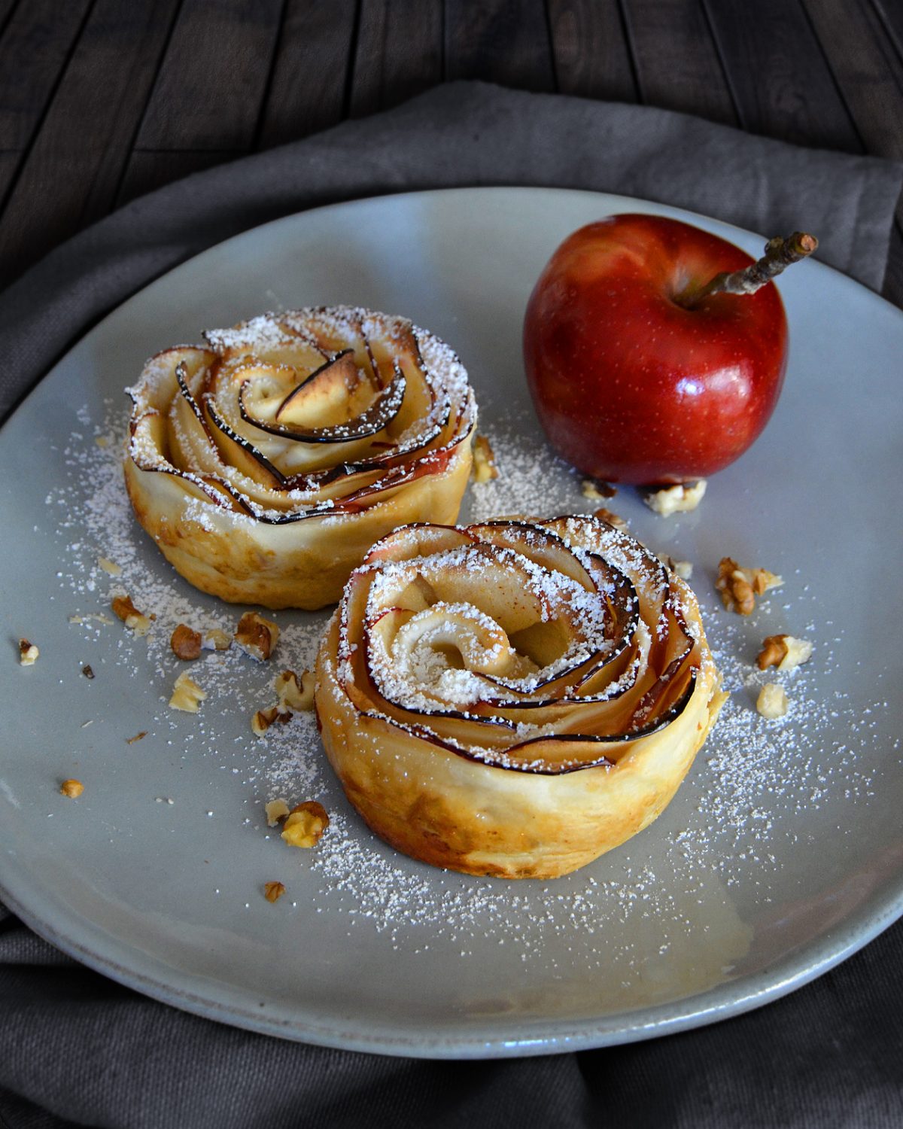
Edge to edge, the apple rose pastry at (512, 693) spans 8.3 cm.
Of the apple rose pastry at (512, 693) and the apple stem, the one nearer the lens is the apple rose pastry.
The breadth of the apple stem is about 0.5 cm.
